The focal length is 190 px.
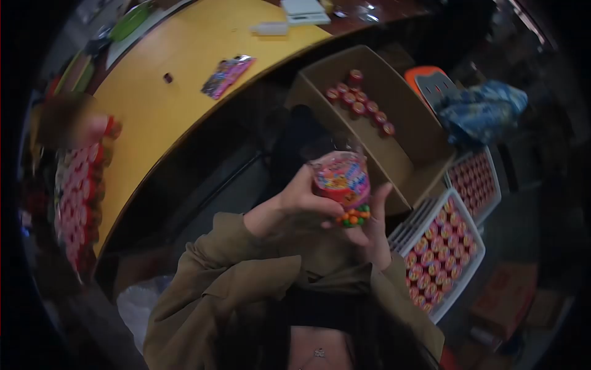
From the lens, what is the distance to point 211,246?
293 mm

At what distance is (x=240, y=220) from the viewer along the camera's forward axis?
0.305m

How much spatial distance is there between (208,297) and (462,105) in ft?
2.793

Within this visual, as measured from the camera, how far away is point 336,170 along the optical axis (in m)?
0.195

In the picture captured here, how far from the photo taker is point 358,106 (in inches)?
32.89

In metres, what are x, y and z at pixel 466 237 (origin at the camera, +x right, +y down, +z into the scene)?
(0.658, 0.220, 0.558)

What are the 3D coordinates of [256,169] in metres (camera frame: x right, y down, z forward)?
(-0.271, -0.077, 0.961)

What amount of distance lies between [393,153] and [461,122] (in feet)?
1.376

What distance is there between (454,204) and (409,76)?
0.620m

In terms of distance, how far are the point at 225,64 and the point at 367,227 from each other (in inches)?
20.63

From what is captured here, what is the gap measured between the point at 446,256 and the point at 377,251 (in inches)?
20.66

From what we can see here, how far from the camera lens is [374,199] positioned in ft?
0.807

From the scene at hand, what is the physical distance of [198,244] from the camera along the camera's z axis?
0.996 ft

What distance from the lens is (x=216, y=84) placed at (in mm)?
397

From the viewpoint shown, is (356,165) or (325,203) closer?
(356,165)

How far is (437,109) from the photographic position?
67.7cm

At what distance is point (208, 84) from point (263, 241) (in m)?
0.412

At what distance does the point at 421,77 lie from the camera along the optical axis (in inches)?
27.82

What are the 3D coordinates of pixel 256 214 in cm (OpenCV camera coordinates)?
(-8.4, 4.8, 29.6)
